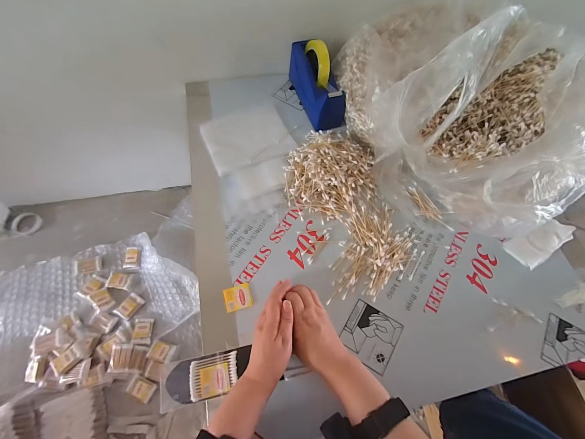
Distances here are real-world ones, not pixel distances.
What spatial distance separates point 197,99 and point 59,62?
1.942 feet

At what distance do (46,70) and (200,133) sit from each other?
683 mm

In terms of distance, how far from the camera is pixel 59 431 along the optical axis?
2.123 ft

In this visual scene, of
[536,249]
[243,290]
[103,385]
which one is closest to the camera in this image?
[243,290]

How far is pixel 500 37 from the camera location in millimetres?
518

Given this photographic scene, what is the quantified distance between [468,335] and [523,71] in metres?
0.55

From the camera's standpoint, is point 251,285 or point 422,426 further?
point 422,426

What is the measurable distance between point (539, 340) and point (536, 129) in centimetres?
43.0

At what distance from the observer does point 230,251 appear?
0.49 meters

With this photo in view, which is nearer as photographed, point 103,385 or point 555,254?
point 555,254

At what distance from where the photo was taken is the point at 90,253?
910 mm

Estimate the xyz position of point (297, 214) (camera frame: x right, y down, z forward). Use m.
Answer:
(0.010, -0.010, 0.535)

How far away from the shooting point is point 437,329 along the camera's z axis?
1.631ft

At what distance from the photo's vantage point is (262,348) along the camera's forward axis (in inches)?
14.29

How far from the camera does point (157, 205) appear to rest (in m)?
1.01

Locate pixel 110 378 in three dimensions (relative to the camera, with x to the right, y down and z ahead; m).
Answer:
(-0.523, 0.459, 0.744)

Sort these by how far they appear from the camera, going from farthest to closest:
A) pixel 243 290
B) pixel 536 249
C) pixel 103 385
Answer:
pixel 103 385, pixel 536 249, pixel 243 290

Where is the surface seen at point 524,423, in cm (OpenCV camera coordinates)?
(30.4, 26.8, 33.9)

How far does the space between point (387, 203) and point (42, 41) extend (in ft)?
3.70

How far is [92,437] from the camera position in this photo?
0.66m

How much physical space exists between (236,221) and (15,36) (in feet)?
2.96

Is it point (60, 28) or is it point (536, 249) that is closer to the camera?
point (536, 249)

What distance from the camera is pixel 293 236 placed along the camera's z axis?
0.52 metres
